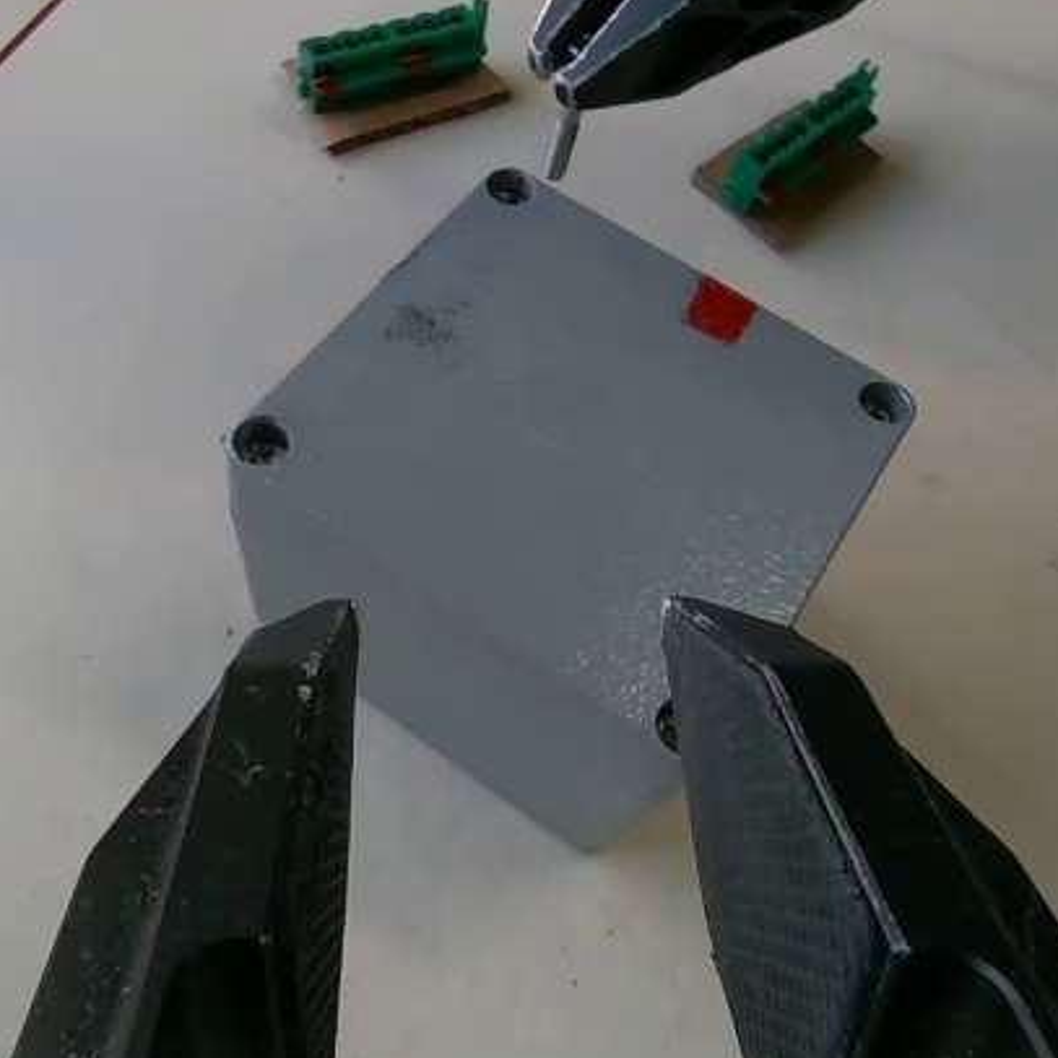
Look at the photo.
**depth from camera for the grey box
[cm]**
13.6

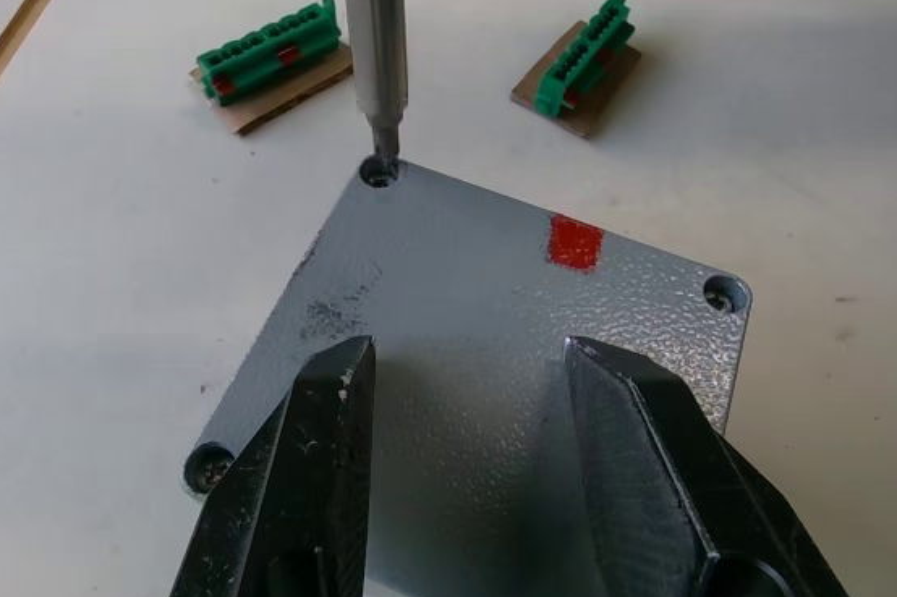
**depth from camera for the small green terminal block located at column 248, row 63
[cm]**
18.3

